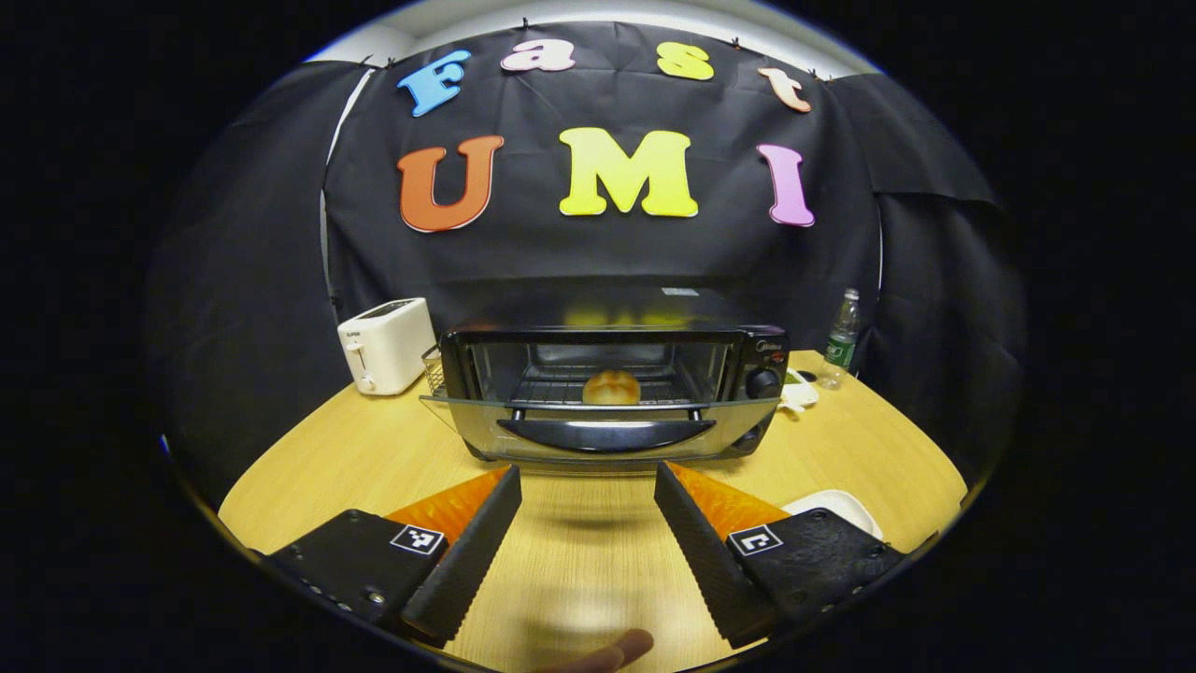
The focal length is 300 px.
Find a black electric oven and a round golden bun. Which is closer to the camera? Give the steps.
Black electric oven: at (759, 356), depth ≈ 22.6 cm
Round golden bun: at (611, 386), depth ≈ 32.1 cm
Comparison: 22.6 < 32.1
Closer to the camera: black electric oven
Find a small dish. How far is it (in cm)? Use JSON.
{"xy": [796, 393], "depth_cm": 39.6}
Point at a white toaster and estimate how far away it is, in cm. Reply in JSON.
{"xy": [385, 344], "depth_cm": 39.8}
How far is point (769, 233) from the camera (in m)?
0.599
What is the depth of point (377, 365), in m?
0.395
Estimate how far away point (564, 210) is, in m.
0.598
